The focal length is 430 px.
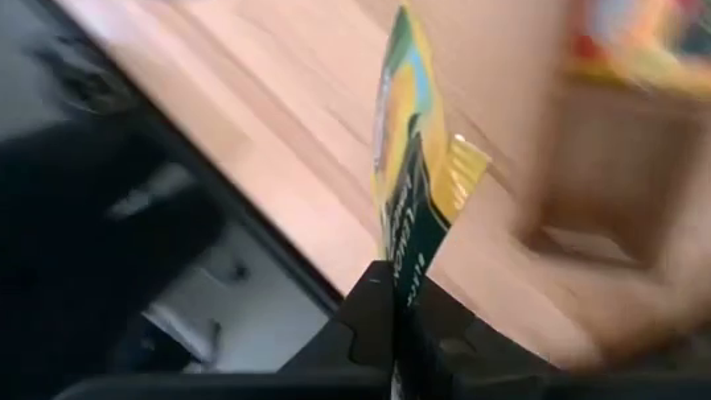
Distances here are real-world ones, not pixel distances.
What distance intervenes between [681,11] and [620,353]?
0.720ft

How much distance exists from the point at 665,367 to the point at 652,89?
0.168 m

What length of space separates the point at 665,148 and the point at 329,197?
22.3cm

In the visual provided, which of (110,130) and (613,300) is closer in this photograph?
(613,300)

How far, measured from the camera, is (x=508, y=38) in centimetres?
25.3

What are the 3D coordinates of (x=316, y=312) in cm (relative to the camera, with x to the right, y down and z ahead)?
(-3.6, 10.4, 39.9)

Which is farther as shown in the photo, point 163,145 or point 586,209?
point 163,145

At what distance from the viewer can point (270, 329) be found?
1.433ft

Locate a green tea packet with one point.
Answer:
[409, 170]

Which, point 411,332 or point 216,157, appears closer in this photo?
point 411,332

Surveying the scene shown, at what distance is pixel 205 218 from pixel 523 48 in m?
0.304

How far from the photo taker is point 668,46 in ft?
0.663

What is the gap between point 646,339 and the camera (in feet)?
0.929

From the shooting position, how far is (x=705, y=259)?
0.828 feet

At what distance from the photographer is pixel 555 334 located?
12.18 inches

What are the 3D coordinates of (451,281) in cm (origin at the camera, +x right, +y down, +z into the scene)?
(7.3, 6.3, 32.9)

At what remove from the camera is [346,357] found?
0.196ft

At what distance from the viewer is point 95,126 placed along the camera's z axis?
375mm
